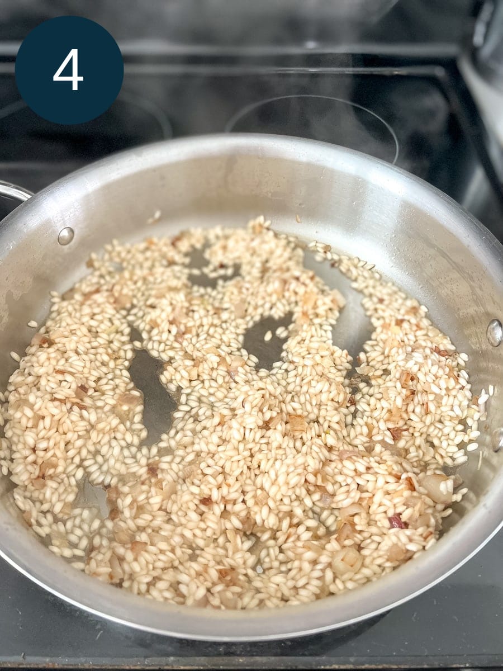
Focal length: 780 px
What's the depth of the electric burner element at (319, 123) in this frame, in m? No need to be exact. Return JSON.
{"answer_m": 0.71}
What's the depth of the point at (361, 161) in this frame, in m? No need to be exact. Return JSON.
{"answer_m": 0.68}
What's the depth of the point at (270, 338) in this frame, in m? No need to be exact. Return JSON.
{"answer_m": 0.68}
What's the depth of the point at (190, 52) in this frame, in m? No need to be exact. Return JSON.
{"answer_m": 0.79}
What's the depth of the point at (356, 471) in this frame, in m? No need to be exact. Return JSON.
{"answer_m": 0.59}
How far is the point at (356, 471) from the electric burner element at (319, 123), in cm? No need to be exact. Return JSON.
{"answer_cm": 32}
